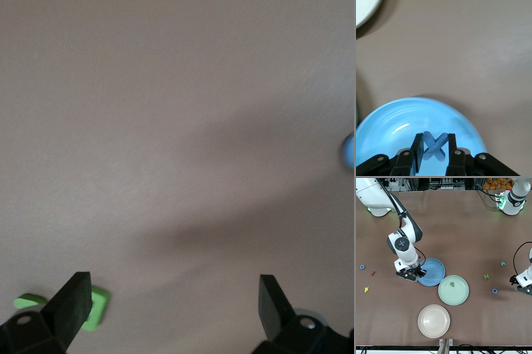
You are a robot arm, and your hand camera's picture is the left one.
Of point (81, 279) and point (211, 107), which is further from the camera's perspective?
point (211, 107)

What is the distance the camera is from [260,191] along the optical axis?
0.716 ft

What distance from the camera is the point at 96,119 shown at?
23.1 centimetres

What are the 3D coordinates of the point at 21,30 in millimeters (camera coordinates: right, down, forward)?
(-124, -117, 235)

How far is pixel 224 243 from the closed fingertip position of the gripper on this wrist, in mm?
72

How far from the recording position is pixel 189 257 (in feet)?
0.746

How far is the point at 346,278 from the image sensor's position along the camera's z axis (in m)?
0.213

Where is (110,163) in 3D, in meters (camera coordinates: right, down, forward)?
(-0.052, -0.010, 0.232)

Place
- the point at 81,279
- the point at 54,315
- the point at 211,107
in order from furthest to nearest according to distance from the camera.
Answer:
the point at 211,107 > the point at 81,279 > the point at 54,315

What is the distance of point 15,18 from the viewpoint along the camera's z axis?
0.235 meters

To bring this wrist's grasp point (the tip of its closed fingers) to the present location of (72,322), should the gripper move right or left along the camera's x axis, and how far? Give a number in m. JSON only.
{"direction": "left", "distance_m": 0.046}

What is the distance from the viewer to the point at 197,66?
0.720 feet

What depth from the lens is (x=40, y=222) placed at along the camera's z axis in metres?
0.241

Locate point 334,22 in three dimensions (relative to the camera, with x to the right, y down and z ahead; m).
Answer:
(0.117, -0.115, 0.205)

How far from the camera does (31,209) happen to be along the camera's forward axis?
0.242 meters

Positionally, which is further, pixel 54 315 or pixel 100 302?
pixel 100 302

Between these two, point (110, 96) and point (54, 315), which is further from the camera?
point (110, 96)

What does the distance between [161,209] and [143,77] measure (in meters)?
0.105

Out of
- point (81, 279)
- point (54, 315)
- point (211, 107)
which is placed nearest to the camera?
point (54, 315)

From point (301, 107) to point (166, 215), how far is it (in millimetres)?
133

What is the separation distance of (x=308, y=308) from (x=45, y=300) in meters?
0.215

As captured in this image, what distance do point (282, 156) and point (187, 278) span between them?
0.400 ft

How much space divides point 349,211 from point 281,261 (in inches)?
2.54

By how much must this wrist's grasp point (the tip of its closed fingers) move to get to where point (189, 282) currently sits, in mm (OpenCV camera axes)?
(11, 21, 65)

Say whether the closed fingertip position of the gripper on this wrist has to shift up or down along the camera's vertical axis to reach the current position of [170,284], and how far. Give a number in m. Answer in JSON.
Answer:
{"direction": "down", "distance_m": 0.023}

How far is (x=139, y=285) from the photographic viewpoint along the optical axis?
23.4cm

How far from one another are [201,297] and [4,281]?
0.548ft
